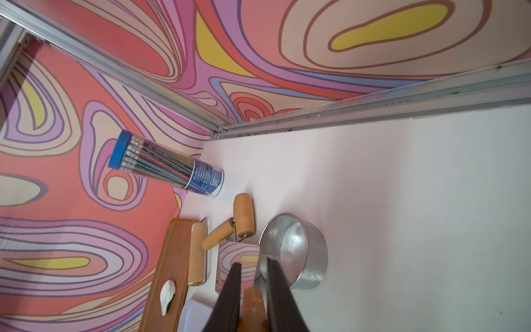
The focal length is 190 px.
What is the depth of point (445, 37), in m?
0.162
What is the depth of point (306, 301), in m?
0.191
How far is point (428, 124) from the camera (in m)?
0.166
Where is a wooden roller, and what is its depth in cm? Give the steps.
Position in the image: (244, 213)
Edge pixels: (243, 193), (245, 237)
Size in the image = sqrt((245 - 243)**2 + (237 - 193)**2) = 44 px
Actual size ~ 6.6 cm
Depth = focal length * actual size / size in the image = 190 * 6.6 / 44 = 28.5 cm
